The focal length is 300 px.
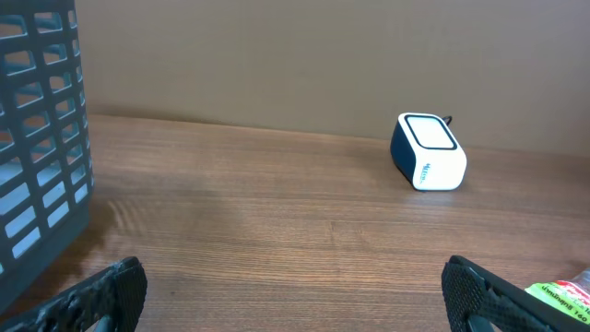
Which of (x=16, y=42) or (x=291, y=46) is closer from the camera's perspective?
(x=16, y=42)

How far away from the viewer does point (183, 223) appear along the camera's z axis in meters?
0.353

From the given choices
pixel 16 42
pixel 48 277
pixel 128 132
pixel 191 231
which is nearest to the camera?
pixel 16 42

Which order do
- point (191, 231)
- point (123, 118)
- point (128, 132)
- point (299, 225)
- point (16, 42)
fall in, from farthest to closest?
point (123, 118) → point (128, 132) → point (299, 225) → point (191, 231) → point (16, 42)

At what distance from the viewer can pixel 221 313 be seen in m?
0.261

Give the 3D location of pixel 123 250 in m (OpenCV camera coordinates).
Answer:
(-0.179, 0.086, 0.308)

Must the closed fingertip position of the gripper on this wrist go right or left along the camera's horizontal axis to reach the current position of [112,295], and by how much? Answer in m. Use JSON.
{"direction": "left", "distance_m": 0.048}

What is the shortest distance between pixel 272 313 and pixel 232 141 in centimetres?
35.4

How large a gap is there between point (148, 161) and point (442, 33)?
55.0 centimetres

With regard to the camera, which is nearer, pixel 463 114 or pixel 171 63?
pixel 171 63

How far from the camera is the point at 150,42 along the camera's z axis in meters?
0.535

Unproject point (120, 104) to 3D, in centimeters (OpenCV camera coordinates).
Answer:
(-35.1, -12.5, 59.2)

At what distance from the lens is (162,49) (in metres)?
0.541

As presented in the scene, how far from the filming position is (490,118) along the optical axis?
623mm

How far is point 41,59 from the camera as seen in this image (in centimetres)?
22.0

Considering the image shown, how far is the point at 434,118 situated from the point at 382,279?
0.326m

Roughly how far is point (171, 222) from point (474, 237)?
1.253 ft

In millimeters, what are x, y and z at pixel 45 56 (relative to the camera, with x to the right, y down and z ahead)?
(-206, -91, 244)

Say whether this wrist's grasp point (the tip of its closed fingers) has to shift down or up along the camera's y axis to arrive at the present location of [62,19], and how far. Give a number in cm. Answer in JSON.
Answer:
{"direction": "up", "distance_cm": 15.1}

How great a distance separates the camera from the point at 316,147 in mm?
571

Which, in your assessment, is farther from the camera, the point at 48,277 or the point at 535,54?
the point at 535,54

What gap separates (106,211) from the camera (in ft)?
1.168

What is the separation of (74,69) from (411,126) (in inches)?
17.72

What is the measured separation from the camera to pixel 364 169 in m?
0.518

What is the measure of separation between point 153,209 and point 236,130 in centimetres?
26.9

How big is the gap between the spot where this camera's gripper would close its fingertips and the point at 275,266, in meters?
0.229

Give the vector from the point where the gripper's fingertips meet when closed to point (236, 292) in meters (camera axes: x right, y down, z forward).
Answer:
(-0.055, 0.084, 0.185)
